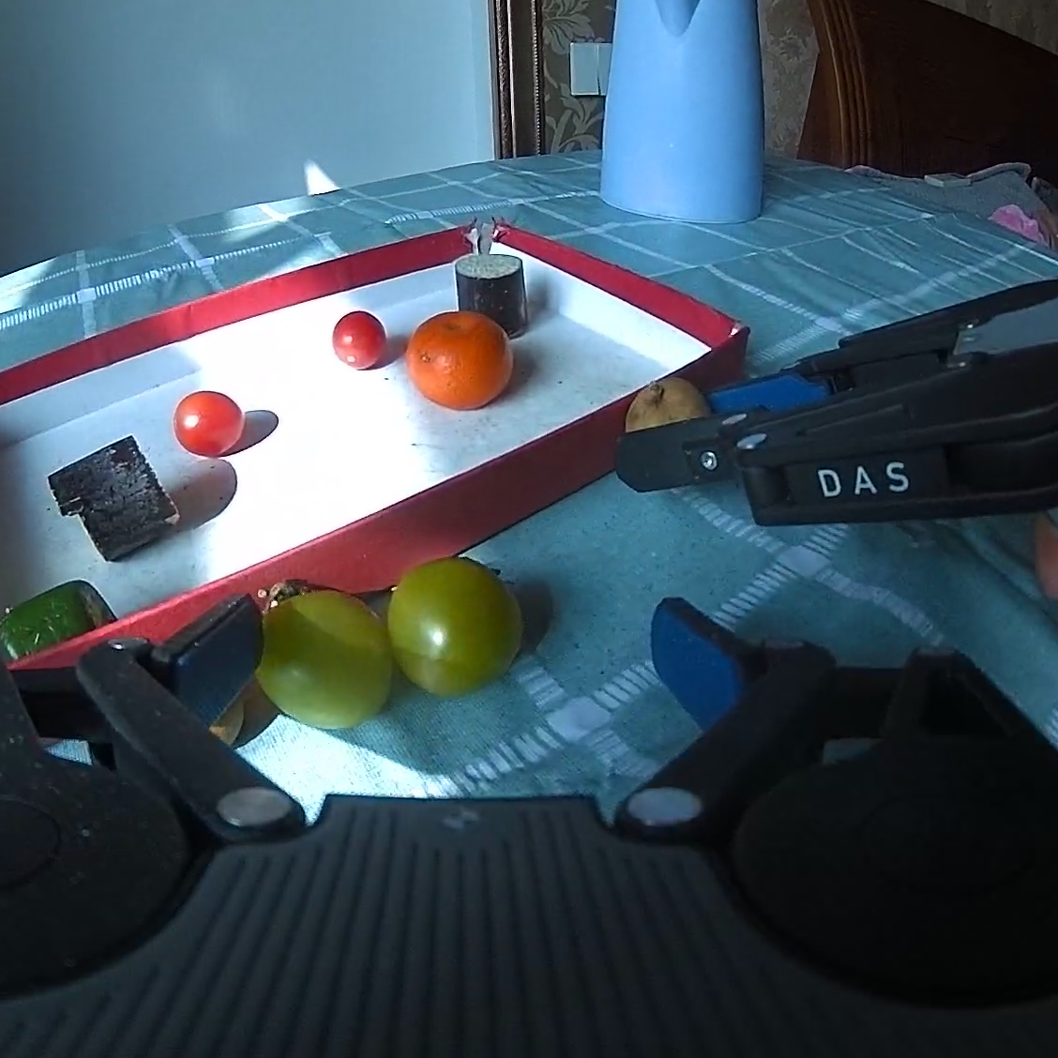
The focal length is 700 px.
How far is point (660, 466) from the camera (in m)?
0.198
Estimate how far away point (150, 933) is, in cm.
4.1
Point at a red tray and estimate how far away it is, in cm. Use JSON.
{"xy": [330, 542], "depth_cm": 17.7}
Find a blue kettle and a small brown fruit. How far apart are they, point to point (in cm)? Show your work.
Blue kettle: pixel (683, 87), depth: about 49.3 cm
Small brown fruit: pixel (665, 404), depth: about 21.0 cm
Difference across the image: about 29.5 cm
Depth difference = 49.3 - 21.0 = 28.3 cm
Straight-line distance = sqrt(difference across the image^2 + depth difference^2) = sqrt(29.5^2 + 28.3^2) = 40.9 cm
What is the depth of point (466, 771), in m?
0.151
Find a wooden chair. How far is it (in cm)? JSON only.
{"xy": [929, 77], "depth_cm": 108.9}
